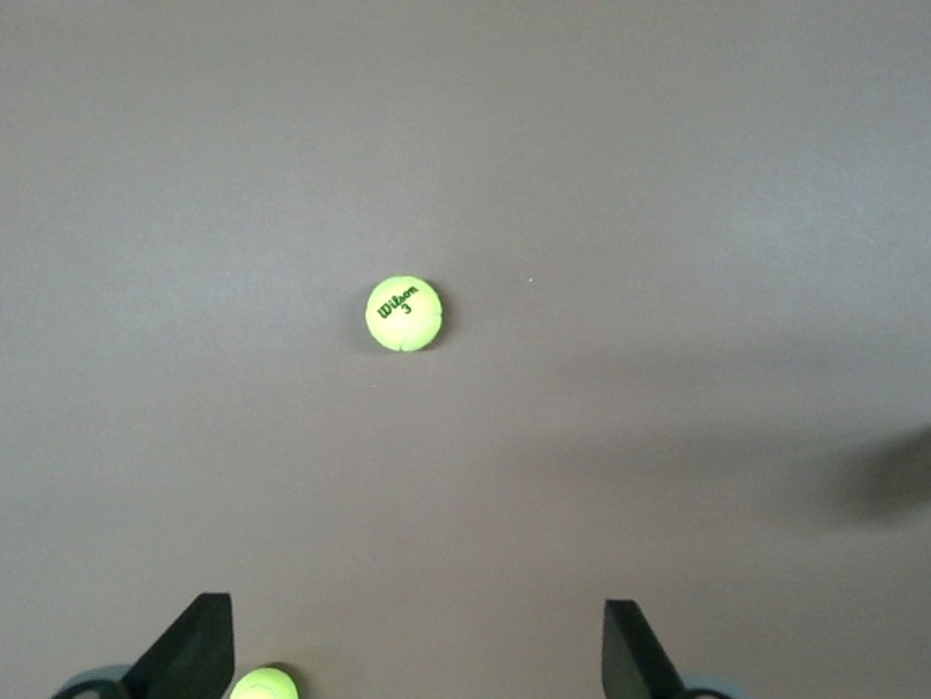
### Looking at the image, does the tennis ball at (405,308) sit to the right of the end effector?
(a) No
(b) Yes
a

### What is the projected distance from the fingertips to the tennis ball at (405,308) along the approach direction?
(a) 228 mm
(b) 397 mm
b

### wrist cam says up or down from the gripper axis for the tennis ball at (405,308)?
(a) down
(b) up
b

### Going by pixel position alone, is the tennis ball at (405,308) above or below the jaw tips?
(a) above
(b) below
a

